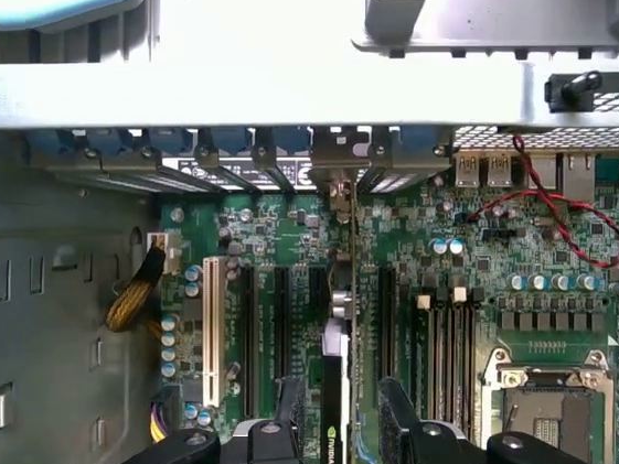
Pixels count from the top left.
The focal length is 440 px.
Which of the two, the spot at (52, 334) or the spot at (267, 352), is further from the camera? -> the spot at (267, 352)
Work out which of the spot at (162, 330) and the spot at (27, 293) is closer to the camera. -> the spot at (27, 293)
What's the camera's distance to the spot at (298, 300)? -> 0.26m
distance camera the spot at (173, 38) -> 0.28m
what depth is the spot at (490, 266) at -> 0.26m
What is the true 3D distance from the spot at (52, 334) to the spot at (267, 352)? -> 0.12m
